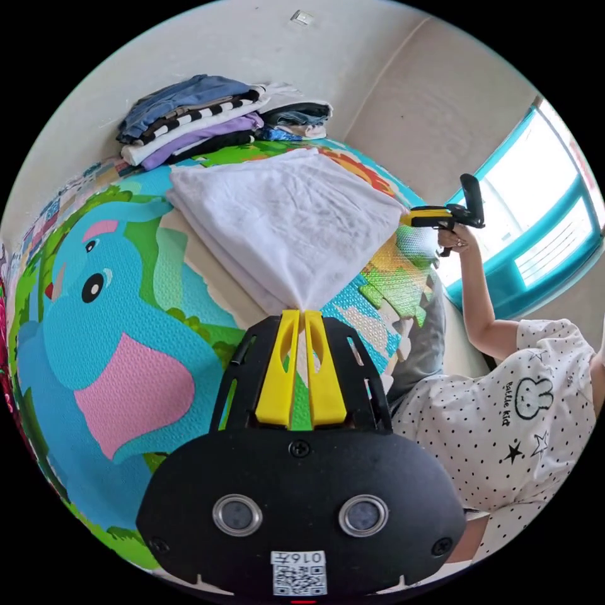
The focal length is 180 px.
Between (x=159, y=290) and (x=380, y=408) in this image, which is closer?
(x=380, y=408)

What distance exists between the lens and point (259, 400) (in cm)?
6.6

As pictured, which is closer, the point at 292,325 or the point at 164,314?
the point at 292,325

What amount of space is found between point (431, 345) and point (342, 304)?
39.7cm

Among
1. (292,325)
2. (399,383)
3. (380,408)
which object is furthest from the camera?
(399,383)

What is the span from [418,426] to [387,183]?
77.6cm

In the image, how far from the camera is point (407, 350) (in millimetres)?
251

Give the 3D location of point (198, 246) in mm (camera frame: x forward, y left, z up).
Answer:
(210, 149, 85)

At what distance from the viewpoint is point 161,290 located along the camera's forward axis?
0.558 feet

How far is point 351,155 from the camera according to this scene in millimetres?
559

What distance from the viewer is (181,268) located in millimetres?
189

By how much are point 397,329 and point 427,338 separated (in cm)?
29.1

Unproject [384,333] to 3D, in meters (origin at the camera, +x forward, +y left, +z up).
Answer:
(0.240, -0.114, -0.038)

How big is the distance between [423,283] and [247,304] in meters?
0.343

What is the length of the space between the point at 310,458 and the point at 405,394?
533 millimetres

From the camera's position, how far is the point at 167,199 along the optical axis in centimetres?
22.0

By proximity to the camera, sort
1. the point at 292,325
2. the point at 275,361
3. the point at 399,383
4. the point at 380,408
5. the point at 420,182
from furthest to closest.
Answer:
the point at 420,182, the point at 399,383, the point at 292,325, the point at 275,361, the point at 380,408

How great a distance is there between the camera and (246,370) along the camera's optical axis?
0.252 feet

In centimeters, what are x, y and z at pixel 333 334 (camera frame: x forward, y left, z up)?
(9.8, -1.5, -1.5)

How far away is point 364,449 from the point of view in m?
0.044

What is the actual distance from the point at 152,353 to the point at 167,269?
0.107 meters

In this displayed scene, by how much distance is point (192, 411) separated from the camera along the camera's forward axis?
135mm
